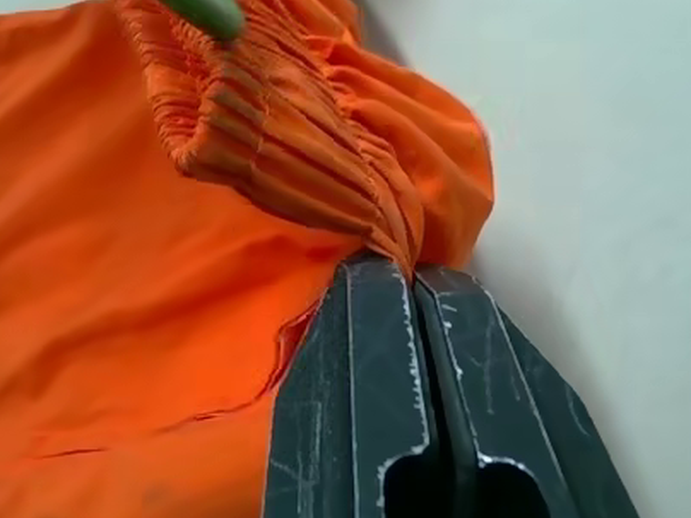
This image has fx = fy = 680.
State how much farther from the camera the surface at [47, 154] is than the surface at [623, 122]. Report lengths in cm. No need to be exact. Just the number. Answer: 4
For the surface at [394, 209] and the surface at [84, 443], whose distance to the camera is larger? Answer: surface at [84, 443]
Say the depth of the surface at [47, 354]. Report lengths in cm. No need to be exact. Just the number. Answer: 20
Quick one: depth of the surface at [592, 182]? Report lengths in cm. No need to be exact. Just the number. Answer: 21
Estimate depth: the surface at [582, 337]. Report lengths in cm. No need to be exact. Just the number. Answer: 18
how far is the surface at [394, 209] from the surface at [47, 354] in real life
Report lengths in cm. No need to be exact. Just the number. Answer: 15
